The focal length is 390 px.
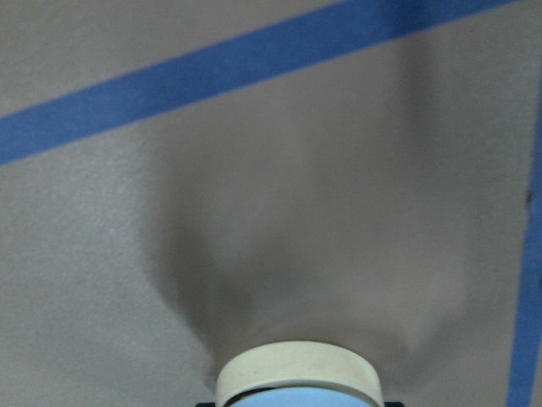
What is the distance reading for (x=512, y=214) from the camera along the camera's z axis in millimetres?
125

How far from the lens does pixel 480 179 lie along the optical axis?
0.117 meters

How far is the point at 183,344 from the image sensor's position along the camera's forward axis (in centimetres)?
15.7

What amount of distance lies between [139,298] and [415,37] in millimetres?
120

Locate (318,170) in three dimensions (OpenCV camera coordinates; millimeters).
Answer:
(14, -10, 113)

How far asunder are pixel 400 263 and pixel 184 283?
0.075 meters

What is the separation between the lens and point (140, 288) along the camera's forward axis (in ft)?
0.455

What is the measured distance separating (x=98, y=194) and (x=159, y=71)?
4.3 cm

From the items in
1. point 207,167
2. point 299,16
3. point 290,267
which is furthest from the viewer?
point 290,267

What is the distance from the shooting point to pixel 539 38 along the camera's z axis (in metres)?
0.094

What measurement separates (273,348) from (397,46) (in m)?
0.108

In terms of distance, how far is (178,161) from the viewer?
110 mm

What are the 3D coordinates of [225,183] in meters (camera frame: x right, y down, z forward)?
(-0.013, -0.006, 0.114)

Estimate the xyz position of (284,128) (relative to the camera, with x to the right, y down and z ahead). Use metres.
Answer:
(0.004, -0.021, 0.105)

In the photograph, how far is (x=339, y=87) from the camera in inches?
3.91

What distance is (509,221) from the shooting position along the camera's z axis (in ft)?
0.416

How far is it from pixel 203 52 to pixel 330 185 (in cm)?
5.1

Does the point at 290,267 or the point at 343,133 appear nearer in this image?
the point at 343,133

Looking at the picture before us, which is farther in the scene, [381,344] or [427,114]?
[381,344]

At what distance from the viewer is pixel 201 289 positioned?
13.9 centimetres

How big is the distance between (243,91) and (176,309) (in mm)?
86

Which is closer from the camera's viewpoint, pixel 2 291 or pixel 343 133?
pixel 343 133

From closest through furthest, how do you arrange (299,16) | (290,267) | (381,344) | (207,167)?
(299,16) < (207,167) < (290,267) < (381,344)
